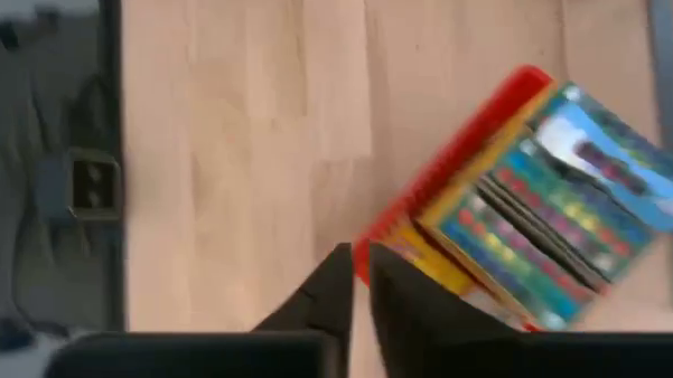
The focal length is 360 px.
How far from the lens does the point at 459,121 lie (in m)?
0.26

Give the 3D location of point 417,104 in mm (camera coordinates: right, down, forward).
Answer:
(57, -60, 262)

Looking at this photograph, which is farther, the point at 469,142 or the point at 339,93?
the point at 339,93

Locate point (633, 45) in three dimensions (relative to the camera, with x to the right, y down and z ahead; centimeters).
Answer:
(20.0, -9.7, 24.9)

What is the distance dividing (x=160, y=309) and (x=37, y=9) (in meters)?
0.27

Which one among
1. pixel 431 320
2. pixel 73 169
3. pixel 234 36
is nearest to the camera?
pixel 431 320

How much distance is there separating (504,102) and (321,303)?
18.3 cm

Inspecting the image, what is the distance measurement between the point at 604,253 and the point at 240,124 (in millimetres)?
234

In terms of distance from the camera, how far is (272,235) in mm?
267

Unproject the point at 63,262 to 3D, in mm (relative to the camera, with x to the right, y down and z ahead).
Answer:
(-220, 59, 286)

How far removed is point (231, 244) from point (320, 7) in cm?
19.0

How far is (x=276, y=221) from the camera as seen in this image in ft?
0.88

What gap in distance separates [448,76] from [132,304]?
29.2 cm

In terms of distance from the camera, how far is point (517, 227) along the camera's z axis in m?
0.15

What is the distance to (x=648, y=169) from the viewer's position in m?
0.15

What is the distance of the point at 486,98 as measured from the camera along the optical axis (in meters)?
0.26

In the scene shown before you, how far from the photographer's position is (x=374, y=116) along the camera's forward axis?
0.27 m

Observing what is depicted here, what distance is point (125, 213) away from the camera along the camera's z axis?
282 millimetres

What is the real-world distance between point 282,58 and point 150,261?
18.5cm

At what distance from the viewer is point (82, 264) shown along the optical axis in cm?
28.3

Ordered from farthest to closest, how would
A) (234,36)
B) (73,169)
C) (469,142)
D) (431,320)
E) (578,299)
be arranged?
(234,36) → (73,169) → (469,142) → (578,299) → (431,320)

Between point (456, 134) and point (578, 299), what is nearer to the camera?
point (578, 299)

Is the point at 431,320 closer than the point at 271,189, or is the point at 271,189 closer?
the point at 431,320
